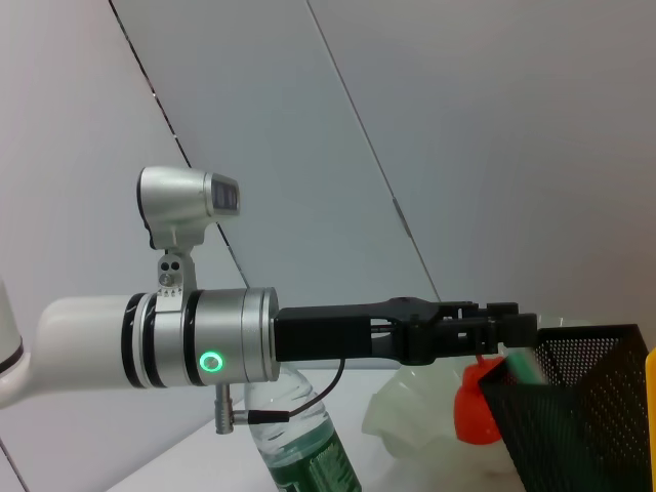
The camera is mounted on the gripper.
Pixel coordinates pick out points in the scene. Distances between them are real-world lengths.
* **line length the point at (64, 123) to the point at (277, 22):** 38 centimeters
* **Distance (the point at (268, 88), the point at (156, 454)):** 55 centimeters
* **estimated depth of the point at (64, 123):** 88 centimeters
